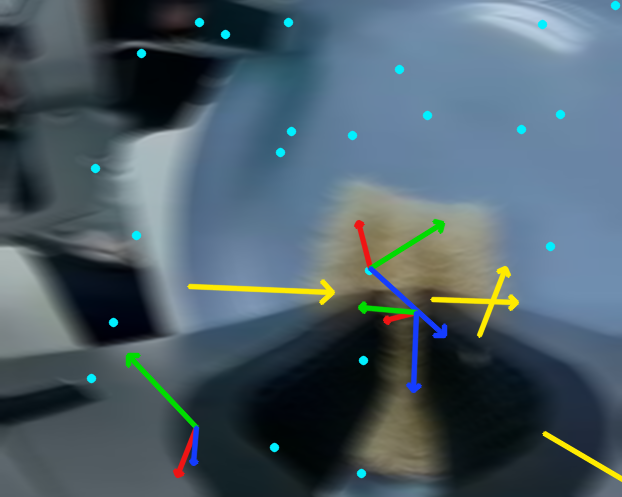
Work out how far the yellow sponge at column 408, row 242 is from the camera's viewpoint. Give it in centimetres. 12.0cm
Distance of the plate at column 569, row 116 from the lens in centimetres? 10.3cm
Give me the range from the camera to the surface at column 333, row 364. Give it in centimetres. 9.2cm
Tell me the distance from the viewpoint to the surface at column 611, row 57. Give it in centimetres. 9.0cm
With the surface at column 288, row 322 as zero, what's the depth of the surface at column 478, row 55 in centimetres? 2.5cm
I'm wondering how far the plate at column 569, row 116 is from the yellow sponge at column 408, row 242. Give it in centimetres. 8.3cm
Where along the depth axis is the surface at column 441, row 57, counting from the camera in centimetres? 13.5cm
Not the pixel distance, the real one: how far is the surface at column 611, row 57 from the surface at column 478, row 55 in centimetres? 6.2cm
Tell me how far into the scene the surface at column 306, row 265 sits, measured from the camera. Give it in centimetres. 15.8cm
